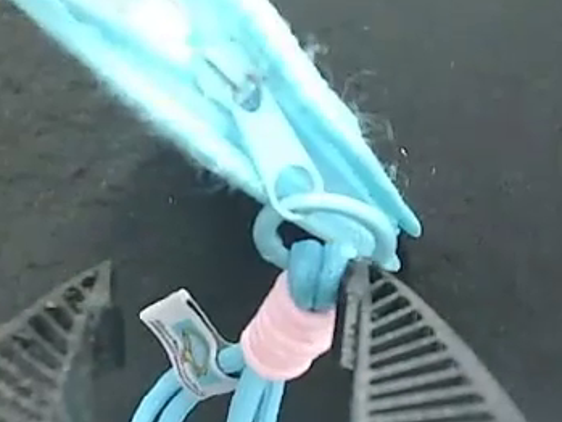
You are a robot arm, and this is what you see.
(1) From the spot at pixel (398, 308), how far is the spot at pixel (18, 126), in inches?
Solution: 8.5 in
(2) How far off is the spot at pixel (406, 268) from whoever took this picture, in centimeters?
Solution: 28.8 cm
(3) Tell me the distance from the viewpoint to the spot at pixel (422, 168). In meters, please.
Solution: 0.321 m
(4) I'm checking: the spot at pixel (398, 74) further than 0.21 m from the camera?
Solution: Yes
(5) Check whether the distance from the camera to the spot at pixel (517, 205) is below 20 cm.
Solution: No
